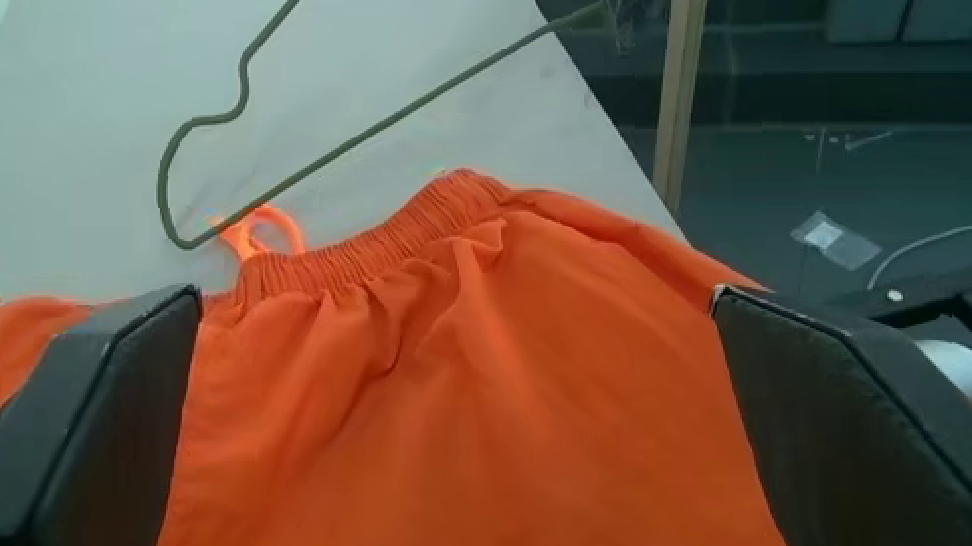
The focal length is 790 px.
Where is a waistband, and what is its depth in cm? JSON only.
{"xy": [464, 196], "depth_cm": 32.8}
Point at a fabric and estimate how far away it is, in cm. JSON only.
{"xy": [468, 483], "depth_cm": 25.2}
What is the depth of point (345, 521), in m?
0.256
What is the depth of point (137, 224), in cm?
42.0
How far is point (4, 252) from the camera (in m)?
0.428
